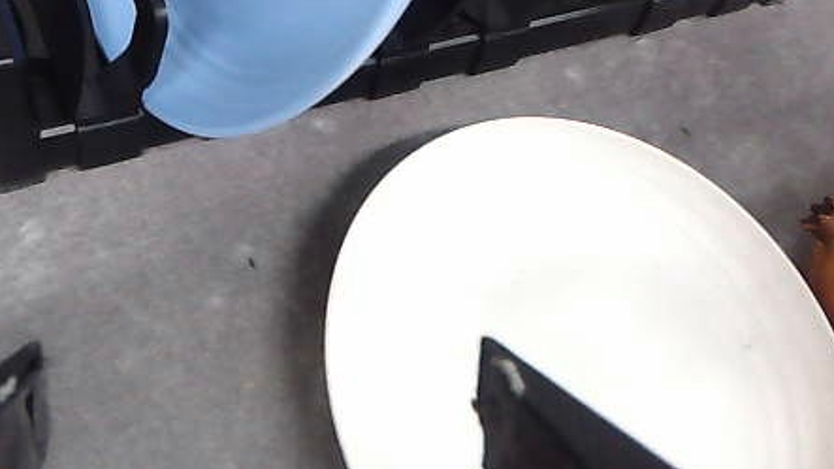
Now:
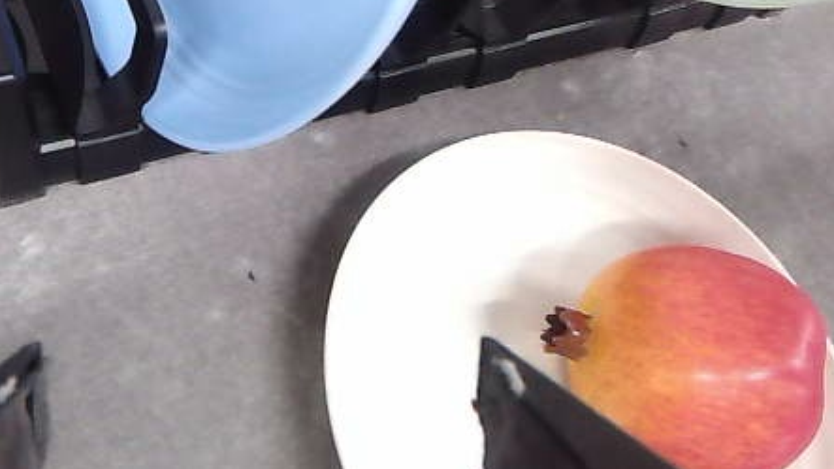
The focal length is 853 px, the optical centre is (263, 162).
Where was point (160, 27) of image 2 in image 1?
[161, 11]
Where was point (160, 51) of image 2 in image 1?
[161, 36]
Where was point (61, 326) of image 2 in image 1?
[60, 312]
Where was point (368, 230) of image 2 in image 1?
[369, 217]
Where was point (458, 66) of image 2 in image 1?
[459, 53]
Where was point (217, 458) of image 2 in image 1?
[217, 444]
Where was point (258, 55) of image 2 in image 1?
[260, 40]
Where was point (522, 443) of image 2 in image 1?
on the gripper
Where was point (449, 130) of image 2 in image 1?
[450, 117]
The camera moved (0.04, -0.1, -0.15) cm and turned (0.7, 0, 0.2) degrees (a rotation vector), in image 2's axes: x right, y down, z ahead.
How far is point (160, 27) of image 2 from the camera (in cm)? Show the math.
Match in image 1: (161, 11)
Lens distortion: small
Without the rotation = (161, 11) rotated by (-0.7, 0, -0.2) degrees = (161, 22)
Parallax in y = 22 - 27 = -5 px, too small to triangulate
Estimated depth: about 27.2 cm
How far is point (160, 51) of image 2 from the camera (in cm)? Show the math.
Match in image 1: (161, 36)
Lens distortion: small
Without the rotation = (161, 36) rotated by (-0.7, 0, -0.2) degrees = (161, 47)
Parallax in y = 47 - 51 = -4 px, too small to triangulate
Estimated depth: about 27.9 cm
